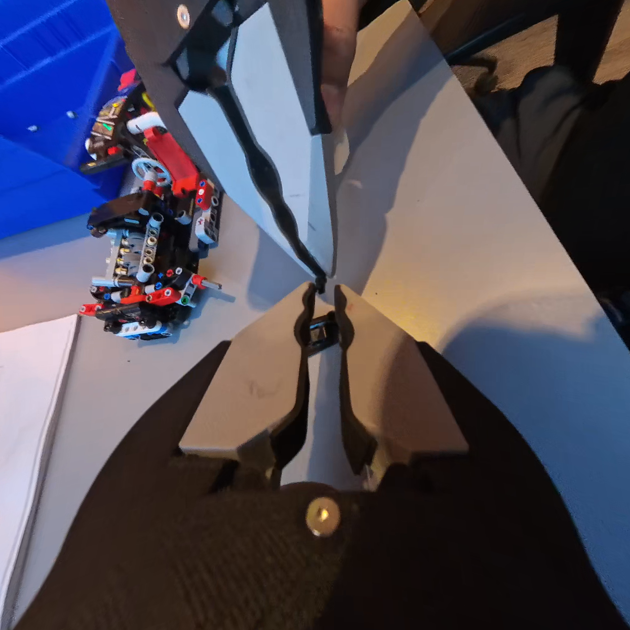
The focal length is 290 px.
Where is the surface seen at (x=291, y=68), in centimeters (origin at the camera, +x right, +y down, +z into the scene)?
(-0.8, -8.7, 10.2)

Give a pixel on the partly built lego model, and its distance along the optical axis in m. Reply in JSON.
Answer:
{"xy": [152, 256], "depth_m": 0.206}

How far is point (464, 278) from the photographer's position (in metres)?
0.16

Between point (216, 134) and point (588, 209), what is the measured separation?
8.96 inches

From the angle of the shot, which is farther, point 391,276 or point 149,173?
point 149,173

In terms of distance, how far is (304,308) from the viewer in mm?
111

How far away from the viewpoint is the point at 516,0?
23.5 centimetres

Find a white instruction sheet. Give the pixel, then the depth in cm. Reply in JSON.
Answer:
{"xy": [17, 435], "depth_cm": 24.0}

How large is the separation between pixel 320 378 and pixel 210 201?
0.17 metres

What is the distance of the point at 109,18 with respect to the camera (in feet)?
1.02

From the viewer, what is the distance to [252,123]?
0.389 ft

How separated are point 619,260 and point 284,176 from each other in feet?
0.63

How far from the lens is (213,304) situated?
21.6 cm

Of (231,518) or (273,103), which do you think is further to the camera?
(273,103)

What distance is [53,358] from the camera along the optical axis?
25.6cm

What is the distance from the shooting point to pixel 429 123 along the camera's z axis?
19.9 centimetres

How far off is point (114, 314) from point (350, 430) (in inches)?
7.56

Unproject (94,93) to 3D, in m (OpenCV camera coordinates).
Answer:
(-0.204, -0.205, 0.277)

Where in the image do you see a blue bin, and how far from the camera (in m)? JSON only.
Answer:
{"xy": [36, 117], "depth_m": 0.407}
